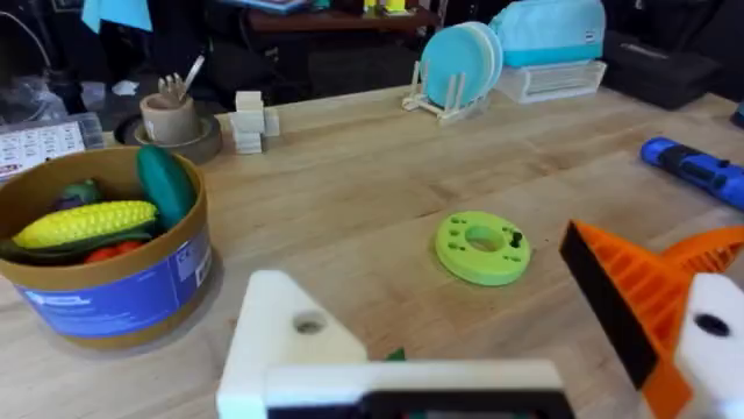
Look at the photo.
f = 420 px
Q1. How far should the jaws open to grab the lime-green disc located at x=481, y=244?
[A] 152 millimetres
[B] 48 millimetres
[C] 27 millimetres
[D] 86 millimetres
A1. [D]

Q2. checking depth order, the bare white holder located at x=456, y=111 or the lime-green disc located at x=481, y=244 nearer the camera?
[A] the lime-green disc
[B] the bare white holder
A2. [A]

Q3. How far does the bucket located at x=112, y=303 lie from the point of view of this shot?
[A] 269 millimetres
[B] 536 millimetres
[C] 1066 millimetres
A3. [A]

